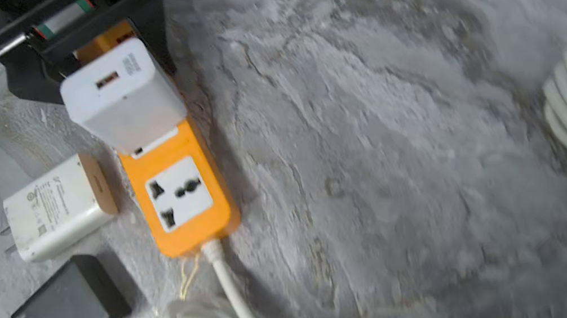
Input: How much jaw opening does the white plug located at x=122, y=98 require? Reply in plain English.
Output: I'd say 0.05 m.
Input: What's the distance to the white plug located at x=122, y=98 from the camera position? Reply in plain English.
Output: 0.19 m or so.
